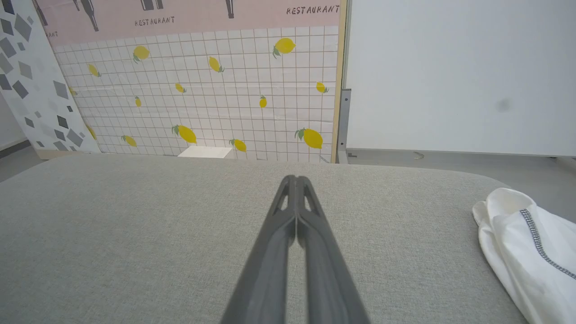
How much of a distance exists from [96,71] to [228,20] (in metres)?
0.678

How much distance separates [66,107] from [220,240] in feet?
4.522

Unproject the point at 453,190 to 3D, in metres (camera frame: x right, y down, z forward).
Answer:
(0.272, 0.047, 0.360)

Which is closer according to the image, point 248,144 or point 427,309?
point 427,309

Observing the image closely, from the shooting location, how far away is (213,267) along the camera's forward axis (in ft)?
0.796

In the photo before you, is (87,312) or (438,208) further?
(438,208)

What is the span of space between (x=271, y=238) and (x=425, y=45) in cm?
107.0

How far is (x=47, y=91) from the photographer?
1054 millimetres

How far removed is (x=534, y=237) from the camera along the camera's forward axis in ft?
0.736

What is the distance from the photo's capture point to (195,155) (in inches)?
38.91

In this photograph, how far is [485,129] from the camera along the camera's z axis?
3.184ft

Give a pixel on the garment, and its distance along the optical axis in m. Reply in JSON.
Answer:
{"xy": [531, 252], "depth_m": 0.215}

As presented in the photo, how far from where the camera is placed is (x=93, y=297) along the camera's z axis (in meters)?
0.218

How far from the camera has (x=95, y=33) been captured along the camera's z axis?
874mm

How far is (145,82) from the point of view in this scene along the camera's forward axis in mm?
950

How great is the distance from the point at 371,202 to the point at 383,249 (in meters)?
0.086

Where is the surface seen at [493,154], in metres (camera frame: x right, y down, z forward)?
(0.974, -0.033, 1.027)

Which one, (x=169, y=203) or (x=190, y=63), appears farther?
(x=190, y=63)
